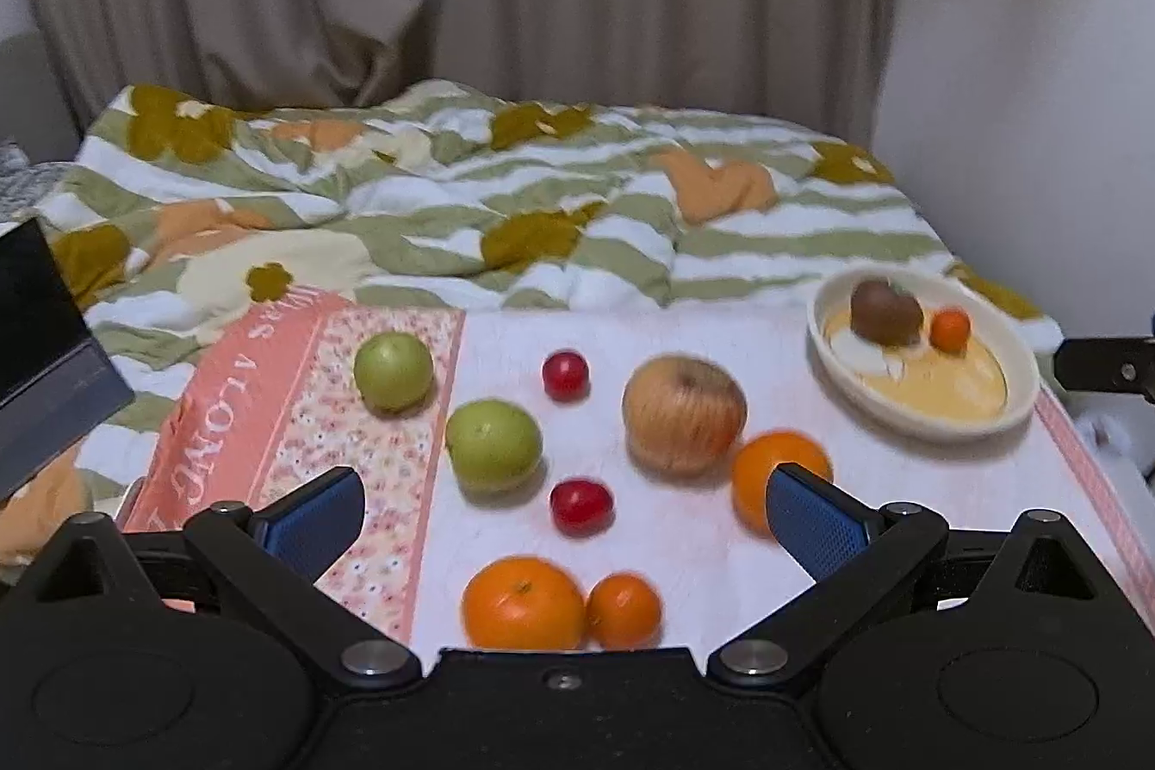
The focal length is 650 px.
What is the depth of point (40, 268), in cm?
68.5
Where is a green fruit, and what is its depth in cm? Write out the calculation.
Location: (394, 369)
Opposite edges: (357, 387), (430, 354)
Apparent size = √((430 - 357)² + (387 - 354)²) = 80 px
True size ≈ 5.2 cm
Distance = focal length · true size / apparent size = 650 · 5.2 / 80 = 42.2 cm
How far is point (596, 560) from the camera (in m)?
0.329
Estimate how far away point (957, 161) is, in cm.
108.7
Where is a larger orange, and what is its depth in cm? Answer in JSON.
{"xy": [519, 602], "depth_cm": 26.4}
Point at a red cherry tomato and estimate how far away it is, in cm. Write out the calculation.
Location: (581, 506)
Opposite edges: (552, 513), (612, 498)
Apparent size = √((612 - 552)² + (513 - 498)²) = 62 px
True size ≈ 3.3 cm
Distance = focal length · true size / apparent size = 650 · 3.3 / 62 = 34.6 cm
